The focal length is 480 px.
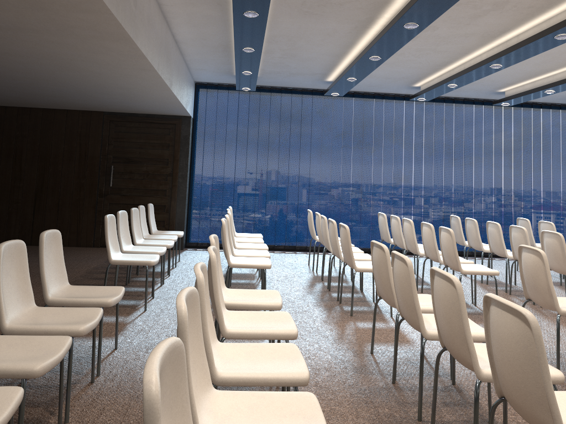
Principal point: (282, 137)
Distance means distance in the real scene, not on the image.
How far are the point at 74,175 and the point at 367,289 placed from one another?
5.62m

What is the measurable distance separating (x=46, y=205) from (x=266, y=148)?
4076 millimetres

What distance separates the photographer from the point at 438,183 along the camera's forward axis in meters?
9.56

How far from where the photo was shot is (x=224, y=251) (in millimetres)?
4980

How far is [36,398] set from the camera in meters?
2.81

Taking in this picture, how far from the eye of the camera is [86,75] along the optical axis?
5.72m

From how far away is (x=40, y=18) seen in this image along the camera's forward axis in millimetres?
3655

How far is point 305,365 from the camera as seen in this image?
88.5 inches

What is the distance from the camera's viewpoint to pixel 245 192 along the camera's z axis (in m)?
9.19

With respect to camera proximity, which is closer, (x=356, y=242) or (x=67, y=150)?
(x=67, y=150)

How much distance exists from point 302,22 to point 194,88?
4.29m

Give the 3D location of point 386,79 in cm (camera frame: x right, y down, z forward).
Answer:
(178, -100, 834)

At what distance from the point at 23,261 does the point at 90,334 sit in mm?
1308

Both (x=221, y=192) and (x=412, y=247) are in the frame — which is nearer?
(x=412, y=247)

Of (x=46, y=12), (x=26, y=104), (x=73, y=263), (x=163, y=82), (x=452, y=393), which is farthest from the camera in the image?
(x=26, y=104)

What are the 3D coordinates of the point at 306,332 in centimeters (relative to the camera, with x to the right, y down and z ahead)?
(21, 172, 426)

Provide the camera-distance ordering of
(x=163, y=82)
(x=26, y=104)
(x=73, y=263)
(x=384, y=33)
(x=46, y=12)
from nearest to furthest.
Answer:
(x=46, y=12), (x=384, y=33), (x=163, y=82), (x=73, y=263), (x=26, y=104)

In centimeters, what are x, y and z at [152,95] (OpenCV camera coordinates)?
(-185, -60, 688)

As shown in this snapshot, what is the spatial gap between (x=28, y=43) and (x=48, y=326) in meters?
2.76

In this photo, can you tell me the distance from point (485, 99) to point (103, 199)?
7.68 meters

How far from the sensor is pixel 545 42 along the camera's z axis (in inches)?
204

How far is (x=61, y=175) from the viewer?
8.71 meters

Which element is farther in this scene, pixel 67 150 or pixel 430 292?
pixel 67 150
